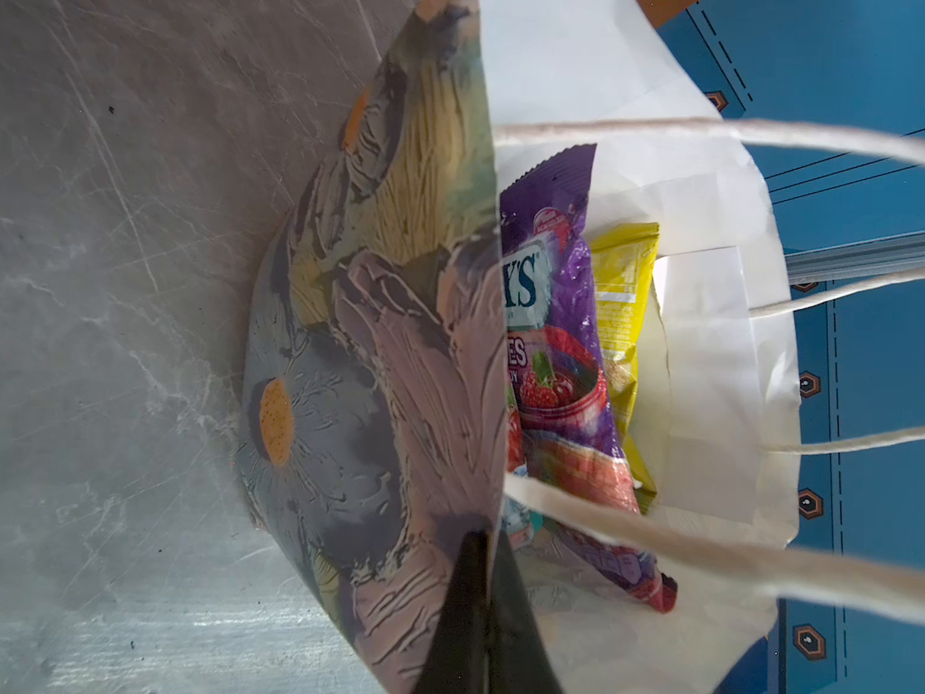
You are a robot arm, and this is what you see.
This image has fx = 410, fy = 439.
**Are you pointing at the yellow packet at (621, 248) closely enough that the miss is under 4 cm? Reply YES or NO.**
NO

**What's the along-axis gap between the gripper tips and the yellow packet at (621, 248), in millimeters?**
About 164 mm along the axis.

